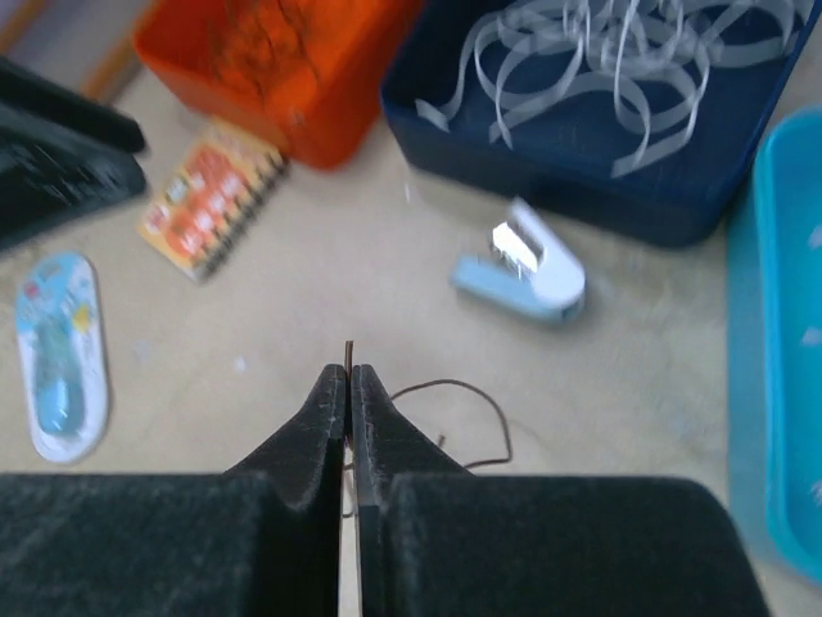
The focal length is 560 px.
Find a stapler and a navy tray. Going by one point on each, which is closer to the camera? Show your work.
Stapler: pixel (534, 283), depth ≈ 27.9 cm
Navy tray: pixel (659, 205), depth ≈ 24.7 cm
Depths: 24.7 < 27.9
Answer: navy tray
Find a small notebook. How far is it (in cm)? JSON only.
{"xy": [209, 199], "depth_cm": 39.4}
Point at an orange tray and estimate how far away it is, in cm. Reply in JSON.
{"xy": [270, 63], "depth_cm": 42.4}
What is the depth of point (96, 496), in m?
0.033
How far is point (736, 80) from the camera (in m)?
0.296
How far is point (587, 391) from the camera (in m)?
0.280
